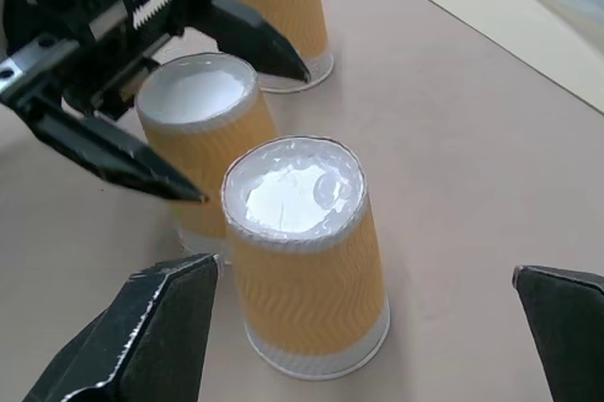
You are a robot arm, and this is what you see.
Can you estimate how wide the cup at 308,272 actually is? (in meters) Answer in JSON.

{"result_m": 0.058}

